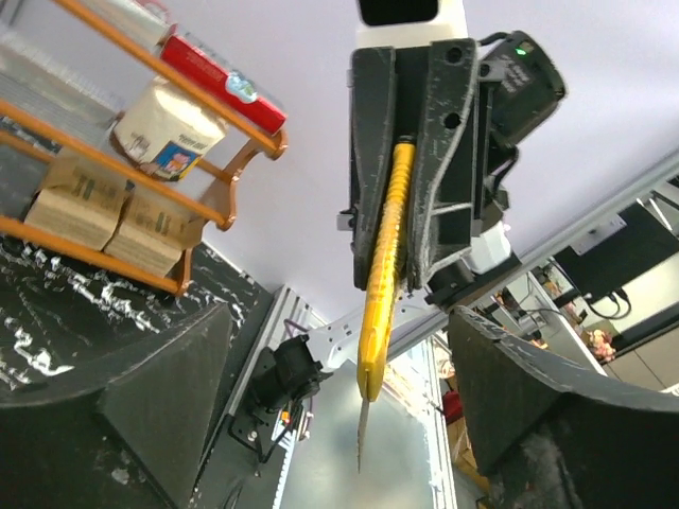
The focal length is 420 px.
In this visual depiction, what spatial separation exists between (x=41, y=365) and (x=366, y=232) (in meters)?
0.506

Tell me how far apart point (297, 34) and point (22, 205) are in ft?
1.696

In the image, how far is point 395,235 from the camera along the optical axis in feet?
0.505

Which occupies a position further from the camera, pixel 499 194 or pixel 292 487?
pixel 292 487

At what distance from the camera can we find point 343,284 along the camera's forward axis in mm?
973

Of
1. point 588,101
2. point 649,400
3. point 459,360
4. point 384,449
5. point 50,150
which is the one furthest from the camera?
point 384,449

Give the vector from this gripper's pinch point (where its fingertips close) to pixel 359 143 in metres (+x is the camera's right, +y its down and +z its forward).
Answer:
(0.010, -0.071, 0.038)

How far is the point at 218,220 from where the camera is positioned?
0.649 m

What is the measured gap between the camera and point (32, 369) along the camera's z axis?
47.3 cm

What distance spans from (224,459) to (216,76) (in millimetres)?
533

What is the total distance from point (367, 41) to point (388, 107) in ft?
0.177

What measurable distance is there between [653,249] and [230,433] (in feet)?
2.993

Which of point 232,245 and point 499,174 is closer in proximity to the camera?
point 499,174

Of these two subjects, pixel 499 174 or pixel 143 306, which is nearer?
pixel 499 174

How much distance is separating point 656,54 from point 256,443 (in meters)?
0.931

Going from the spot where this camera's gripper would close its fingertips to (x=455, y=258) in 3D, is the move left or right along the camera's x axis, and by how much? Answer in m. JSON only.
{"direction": "right", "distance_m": 0.057}

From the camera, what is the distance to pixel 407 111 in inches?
8.08

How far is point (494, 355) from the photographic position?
10.3 centimetres

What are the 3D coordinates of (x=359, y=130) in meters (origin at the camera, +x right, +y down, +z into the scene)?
(0.008, -0.059, 0.190)

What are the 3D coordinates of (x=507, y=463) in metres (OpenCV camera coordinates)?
(0.039, 0.048, 0.095)

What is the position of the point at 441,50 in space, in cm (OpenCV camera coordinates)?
(4.6, -9.6, 18.9)

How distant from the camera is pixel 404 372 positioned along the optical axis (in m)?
1.125

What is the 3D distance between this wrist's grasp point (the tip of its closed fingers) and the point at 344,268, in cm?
80.2

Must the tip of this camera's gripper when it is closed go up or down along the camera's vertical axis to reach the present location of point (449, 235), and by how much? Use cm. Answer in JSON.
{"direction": "up", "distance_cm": 3.1}

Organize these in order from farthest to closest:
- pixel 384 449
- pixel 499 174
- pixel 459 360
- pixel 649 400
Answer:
pixel 384 449 → pixel 499 174 → pixel 459 360 → pixel 649 400

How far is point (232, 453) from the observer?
0.592 meters

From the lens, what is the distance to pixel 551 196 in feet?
2.756
